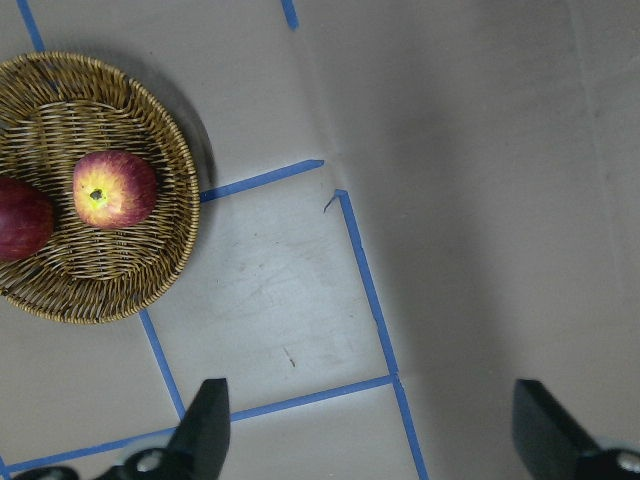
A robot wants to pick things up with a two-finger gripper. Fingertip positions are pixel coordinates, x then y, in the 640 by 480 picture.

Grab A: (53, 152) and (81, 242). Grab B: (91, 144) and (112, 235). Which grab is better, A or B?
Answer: B

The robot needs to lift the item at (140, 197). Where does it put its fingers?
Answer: [[107, 143], [123, 233]]

